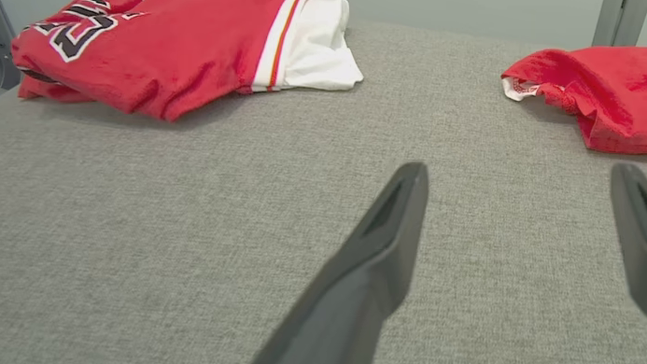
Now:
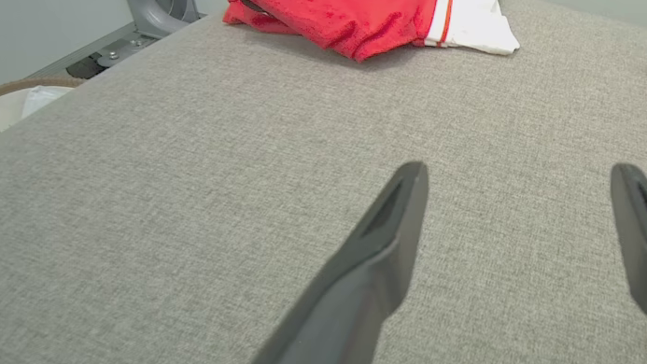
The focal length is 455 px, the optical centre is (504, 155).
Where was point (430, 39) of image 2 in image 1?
[258, 85]
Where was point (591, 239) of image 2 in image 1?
[431, 277]
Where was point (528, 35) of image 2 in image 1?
[376, 65]
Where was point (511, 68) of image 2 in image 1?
[352, 103]
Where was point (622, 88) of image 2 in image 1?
[471, 107]
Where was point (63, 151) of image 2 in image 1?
out of view
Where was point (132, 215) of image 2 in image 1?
out of view
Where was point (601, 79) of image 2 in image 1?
[450, 101]
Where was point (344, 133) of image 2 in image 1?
[150, 207]
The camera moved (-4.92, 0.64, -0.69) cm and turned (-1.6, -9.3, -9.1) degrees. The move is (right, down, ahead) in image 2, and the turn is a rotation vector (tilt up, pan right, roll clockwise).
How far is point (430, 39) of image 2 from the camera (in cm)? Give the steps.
Same point in image 1: (258, 85)
Lens distortion: small
Corrected for the turn = (258, 85) rotated by (1.6, 9.3, 9.1) degrees = (359, 47)
Disparity in x = 359 − 430 = -71 px
Pixels from centre = 359 − 504 = -145 px
Depth = (focal length × move right − pixels from centre × move ahead) ÷ disparity = (455 × (-4.92) − (-145) × (-0.69)) ÷ (-71) = (-2238.6 − 100.05) ÷ (-71) = -2338.65 ÷ (-71) = 32.9 cm
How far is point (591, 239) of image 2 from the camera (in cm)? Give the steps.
Same point in image 1: (431, 277)
Lens distortion: small
Corrected for the turn = (431, 277) rotated by (1.6, 9.3, 9.1) degrees = (489, 255)
Disparity in x = 489 − 591 = -102 px
Pixels from centre = 489 − 504 = -15 px
Depth = (focal length × move right − pixels from centre × move ahead) ÷ disparity = (455 × (-4.92) − (-15) × (-0.69)) ÷ (-102) = (-2238.6 − 10.35) ÷ (-102) = -2248.95 ÷ (-102) = 22.0 cm
